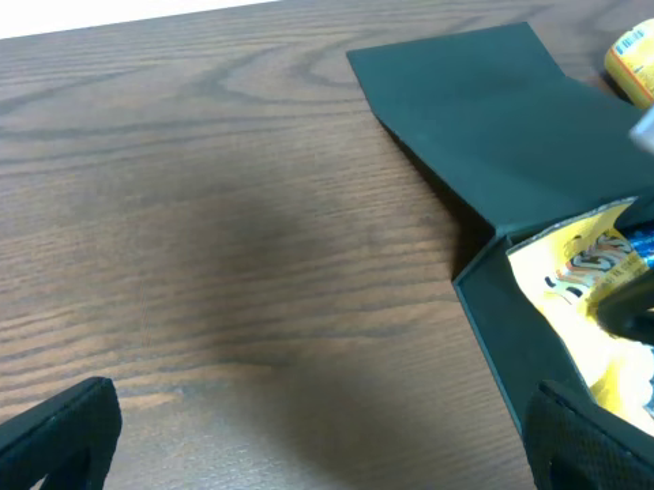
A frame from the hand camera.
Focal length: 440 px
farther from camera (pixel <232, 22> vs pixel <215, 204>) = Pixel <232, 22>.
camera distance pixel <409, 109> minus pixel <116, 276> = 8.6 centimeters.
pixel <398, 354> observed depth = 30.7 centimeters.
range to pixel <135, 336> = 29.4 centimeters.
